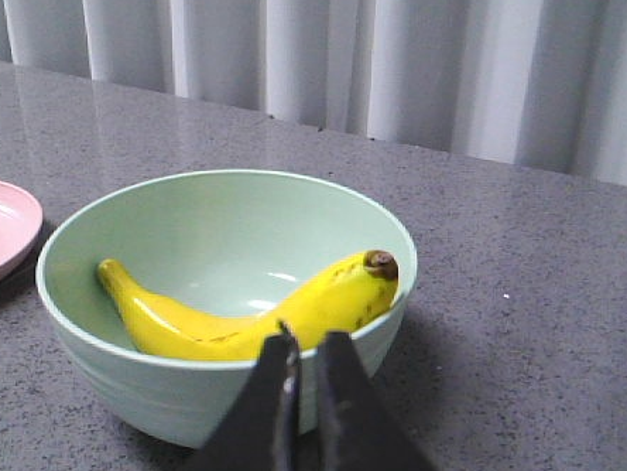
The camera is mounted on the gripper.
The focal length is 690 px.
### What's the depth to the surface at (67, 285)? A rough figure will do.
about 37 centimeters

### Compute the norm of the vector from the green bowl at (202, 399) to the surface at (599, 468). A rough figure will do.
about 21 centimeters

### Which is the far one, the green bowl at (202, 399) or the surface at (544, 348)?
the surface at (544, 348)

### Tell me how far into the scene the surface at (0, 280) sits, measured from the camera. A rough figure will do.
about 49 centimeters

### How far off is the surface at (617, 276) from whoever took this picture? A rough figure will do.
about 53 centimeters

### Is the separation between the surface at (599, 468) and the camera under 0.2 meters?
no

